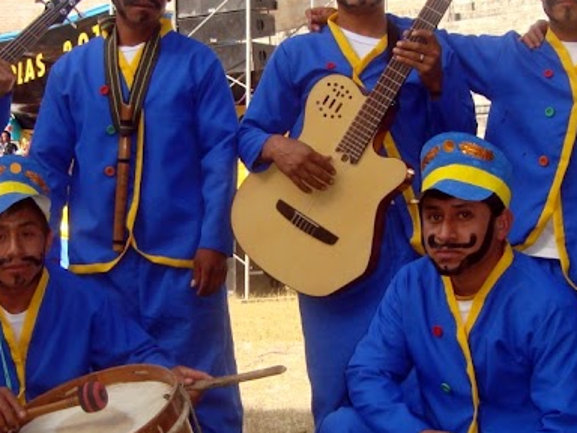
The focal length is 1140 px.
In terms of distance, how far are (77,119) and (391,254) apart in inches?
53.8

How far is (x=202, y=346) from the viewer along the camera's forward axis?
14.7ft

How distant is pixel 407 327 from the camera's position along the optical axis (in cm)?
370

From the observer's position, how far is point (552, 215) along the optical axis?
4.03 m

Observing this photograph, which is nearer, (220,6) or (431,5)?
(431,5)

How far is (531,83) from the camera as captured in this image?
416 cm

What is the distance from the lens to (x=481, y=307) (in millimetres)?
3613

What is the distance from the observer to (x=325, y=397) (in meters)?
4.34

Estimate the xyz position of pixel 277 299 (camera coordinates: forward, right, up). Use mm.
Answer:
(14428, -142, -1055)

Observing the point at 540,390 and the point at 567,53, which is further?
the point at 567,53

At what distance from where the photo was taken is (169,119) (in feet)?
14.6

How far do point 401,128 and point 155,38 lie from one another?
3.49ft

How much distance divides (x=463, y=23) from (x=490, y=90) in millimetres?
28677

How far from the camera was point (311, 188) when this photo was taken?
4.29 metres

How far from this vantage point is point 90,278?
442 centimetres

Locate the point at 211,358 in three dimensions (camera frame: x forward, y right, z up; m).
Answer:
(4.53, -0.31, -0.56)

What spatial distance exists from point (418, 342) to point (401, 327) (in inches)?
3.0

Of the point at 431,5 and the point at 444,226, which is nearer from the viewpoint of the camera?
the point at 444,226

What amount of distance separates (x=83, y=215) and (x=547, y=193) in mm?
1782

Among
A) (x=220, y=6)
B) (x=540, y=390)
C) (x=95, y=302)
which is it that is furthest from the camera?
(x=220, y=6)

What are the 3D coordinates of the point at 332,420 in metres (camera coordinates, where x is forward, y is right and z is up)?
(3.67, 0.14, -0.66)

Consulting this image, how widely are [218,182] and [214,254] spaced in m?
0.28

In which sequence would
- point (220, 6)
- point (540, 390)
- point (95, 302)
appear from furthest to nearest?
1. point (220, 6)
2. point (95, 302)
3. point (540, 390)
